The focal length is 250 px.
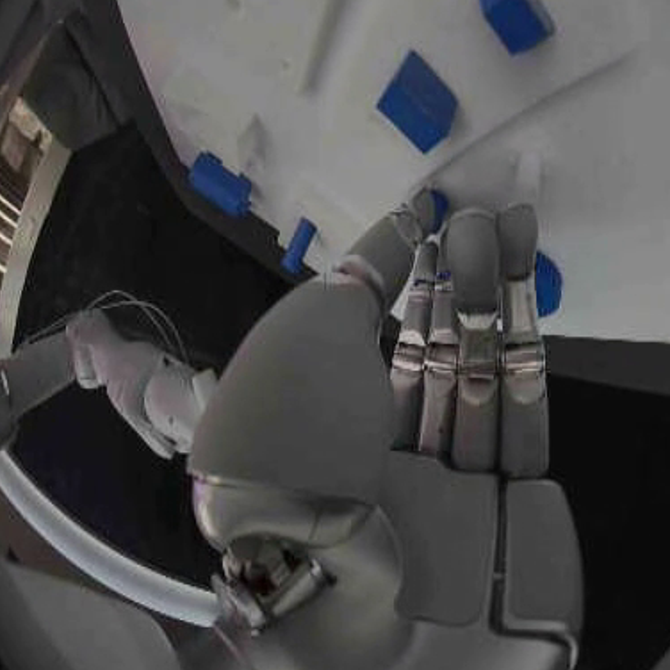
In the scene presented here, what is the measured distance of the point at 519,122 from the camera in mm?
52

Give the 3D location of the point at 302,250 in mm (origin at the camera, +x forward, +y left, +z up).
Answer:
(194, 28, 56)

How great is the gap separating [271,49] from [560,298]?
0.18 metres

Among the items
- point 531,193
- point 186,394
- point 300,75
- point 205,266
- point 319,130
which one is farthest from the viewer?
point 205,266

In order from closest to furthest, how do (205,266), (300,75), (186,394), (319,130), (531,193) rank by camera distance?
(531,193) < (300,75) < (319,130) < (186,394) < (205,266)

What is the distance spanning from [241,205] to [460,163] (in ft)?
0.72

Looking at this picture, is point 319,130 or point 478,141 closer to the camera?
point 478,141

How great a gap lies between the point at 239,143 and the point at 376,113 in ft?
0.32

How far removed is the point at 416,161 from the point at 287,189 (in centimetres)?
13.5

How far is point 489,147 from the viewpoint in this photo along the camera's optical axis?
0.225ft

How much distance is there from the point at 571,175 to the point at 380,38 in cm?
8.1

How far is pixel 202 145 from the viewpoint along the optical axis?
186 mm

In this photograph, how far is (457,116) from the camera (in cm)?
6.2

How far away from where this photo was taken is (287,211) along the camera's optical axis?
0.779 feet

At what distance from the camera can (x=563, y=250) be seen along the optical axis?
0.268 ft

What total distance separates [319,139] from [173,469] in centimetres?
151.2

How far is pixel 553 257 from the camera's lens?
0.09 metres

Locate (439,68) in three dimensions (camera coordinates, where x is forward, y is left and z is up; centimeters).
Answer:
(5.2, -3.0, 6.6)

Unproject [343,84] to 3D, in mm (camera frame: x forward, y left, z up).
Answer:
(81, -1, 85)

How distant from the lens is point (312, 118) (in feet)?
0.36

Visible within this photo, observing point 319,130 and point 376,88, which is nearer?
point 376,88

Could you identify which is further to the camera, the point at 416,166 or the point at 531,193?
the point at 416,166

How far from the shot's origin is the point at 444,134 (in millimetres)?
56
